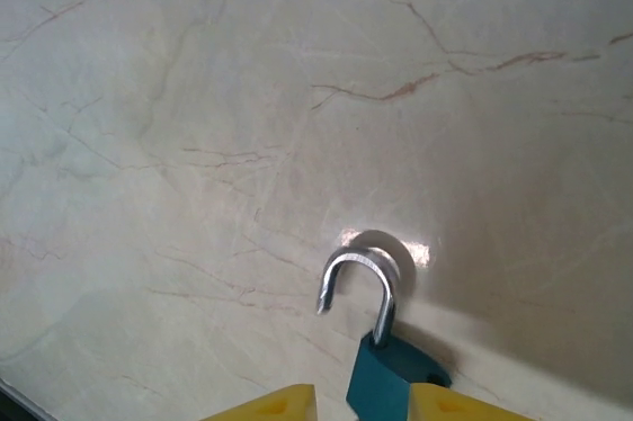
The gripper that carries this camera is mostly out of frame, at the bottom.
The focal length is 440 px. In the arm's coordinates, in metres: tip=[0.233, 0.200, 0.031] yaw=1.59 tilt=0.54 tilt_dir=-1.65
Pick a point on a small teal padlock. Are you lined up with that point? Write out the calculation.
Small teal padlock: at (388, 365)
Where the gripper would land: (400, 357)
Error right in the image ~ -0.002 m
Error up in the image ~ -0.001 m
Image right, in the arm's axes = (cos(yaw), sin(yaw)) = (cos(1.59), sin(1.59)) = (-0.019, 1.000)
Image up, in the arm's axes = (-sin(yaw), cos(yaw)) = (-1.000, -0.019)
Move = error right * image right + error up * image up = -0.002 * (-0.019, 1.000) + (-0.001) * (-1.000, -0.019) = (0.001, -0.002) m
Target = tip + move = (0.233, 0.200) + (0.001, -0.002) = (0.234, 0.198) m
Distance to move = sqrt(0.001**2 + (-0.002)**2) = 0.002 m
Lined up (within 0.02 m)? 0.002 < 0.02, so yes
